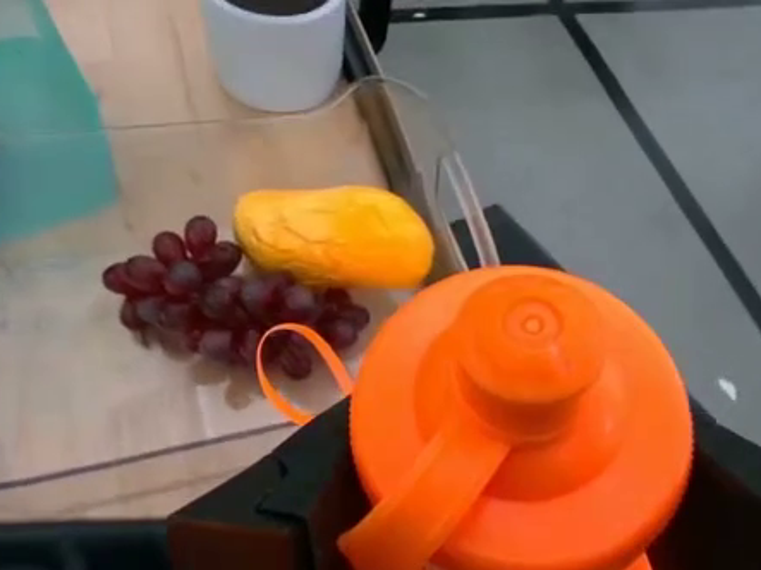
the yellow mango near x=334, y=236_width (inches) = 2
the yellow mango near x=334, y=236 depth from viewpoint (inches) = 11
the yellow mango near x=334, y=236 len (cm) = 11
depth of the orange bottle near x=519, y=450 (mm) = 69
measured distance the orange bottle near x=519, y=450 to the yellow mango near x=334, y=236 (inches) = 9
